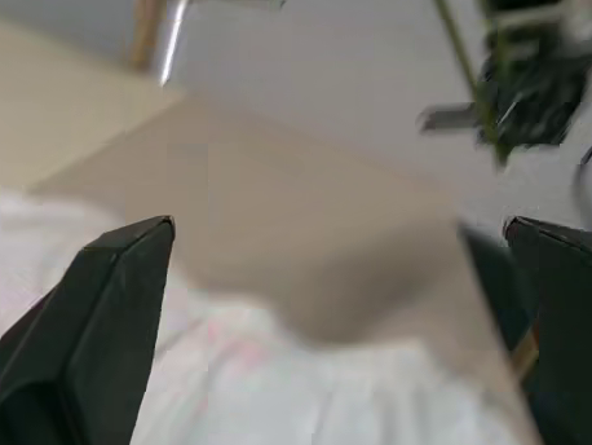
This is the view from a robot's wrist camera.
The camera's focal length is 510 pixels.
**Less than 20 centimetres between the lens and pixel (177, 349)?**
no

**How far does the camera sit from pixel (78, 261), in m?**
0.077 metres

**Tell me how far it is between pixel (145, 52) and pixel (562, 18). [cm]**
68.2 centimetres

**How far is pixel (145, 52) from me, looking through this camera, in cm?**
79.4 centimetres

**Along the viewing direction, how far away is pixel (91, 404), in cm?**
6.6 centimetres

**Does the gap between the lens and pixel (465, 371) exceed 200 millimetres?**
yes

